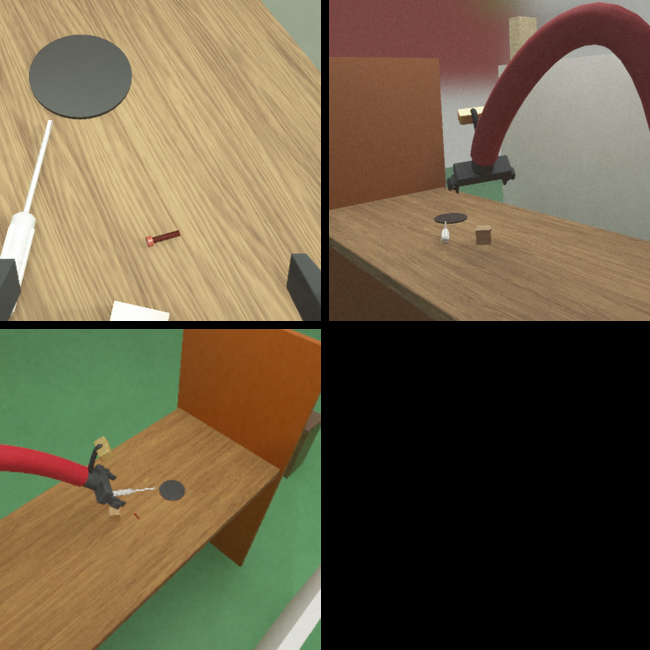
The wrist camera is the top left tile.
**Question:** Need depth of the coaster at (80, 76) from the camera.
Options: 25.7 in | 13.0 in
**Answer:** 13.0 in

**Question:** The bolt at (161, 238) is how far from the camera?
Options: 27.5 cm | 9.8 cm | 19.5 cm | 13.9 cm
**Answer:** 27.5 cm

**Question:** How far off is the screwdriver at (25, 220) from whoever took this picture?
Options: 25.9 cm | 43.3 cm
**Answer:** 25.9 cm

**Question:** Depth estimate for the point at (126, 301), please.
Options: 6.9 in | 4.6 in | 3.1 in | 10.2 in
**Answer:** 10.2 in

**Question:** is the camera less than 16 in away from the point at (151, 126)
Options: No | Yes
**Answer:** Yes

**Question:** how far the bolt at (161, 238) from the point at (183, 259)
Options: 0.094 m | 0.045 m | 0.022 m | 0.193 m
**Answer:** 0.022 m

